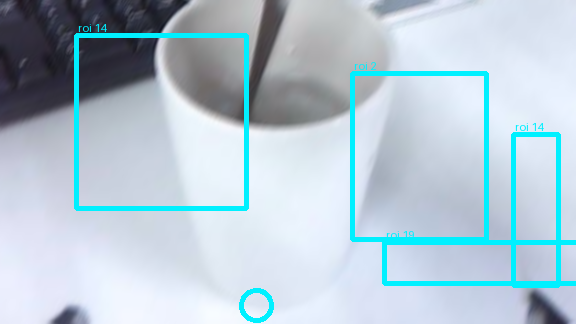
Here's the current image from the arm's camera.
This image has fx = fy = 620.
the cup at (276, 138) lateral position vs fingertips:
left: 1.7 centimetres
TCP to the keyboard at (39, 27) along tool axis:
24.6 centimetres
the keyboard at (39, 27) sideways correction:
left: 17.2 centimetres
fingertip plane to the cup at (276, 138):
8.5 centimetres
